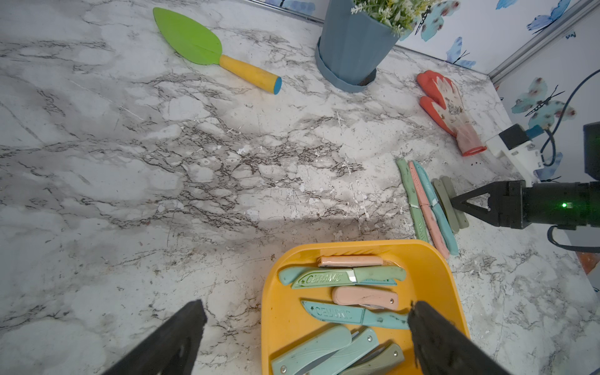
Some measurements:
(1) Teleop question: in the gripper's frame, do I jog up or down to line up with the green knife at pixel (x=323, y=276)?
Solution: Down
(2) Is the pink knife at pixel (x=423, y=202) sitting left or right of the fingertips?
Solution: Right
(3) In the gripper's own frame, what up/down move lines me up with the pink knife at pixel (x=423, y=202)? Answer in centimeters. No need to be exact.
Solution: Down 10 centimeters
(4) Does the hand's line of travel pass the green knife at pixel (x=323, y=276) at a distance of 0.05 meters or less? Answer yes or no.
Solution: No
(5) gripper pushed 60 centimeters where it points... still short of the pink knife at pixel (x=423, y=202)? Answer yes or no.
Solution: No
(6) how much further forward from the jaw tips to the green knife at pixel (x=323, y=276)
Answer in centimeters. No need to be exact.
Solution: About 12 centimeters
